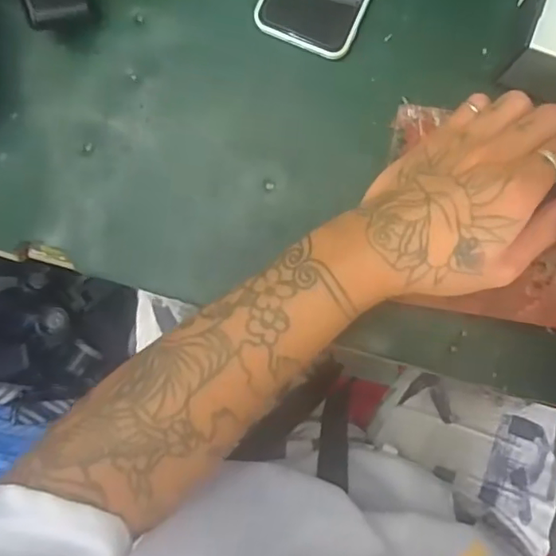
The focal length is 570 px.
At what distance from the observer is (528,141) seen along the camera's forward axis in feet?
0.972

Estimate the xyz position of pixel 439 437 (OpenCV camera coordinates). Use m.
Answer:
(0.160, 0.153, 0.571)

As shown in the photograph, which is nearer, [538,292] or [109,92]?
[538,292]

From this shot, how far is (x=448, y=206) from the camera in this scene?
11.74 inches

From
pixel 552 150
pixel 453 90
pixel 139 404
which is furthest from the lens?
pixel 453 90

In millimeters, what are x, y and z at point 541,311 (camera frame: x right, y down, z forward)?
(169, 21, 351)

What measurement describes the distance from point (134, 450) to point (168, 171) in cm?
18.3

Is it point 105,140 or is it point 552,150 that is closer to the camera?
point 552,150

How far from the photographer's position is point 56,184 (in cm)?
42.1

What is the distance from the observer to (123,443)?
1.080 feet

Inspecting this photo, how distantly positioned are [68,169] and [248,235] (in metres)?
0.136

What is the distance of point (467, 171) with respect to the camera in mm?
299

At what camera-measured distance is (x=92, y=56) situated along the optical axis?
416 mm

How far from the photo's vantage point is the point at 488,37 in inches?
15.02

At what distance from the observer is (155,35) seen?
0.408 metres

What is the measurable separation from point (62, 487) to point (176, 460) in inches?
2.16

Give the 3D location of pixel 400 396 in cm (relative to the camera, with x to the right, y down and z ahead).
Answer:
(13.2, 12.2, 61.9)

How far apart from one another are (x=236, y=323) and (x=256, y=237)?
9.1 cm

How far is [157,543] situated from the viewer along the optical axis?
343 millimetres

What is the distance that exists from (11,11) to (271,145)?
8.47 inches

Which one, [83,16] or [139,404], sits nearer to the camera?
[139,404]

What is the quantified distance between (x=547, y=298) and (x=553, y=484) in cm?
32.2

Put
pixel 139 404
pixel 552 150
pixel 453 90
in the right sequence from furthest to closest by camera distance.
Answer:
pixel 453 90, pixel 139 404, pixel 552 150
